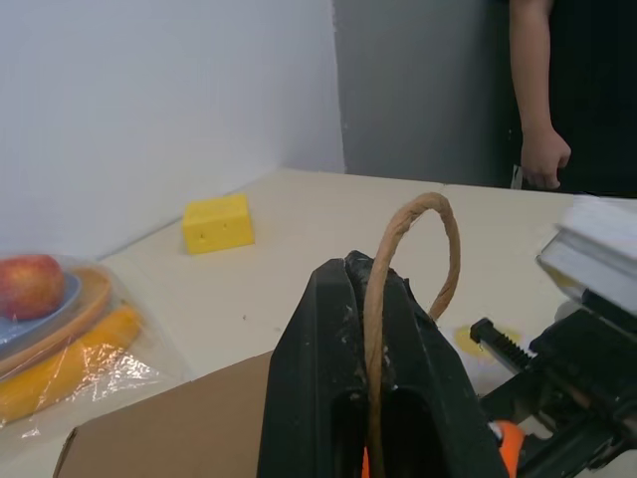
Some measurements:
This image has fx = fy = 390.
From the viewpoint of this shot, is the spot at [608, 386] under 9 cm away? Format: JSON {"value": false}
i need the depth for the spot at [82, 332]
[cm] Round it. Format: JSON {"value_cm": 36}
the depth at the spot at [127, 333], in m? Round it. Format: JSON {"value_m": 0.38}
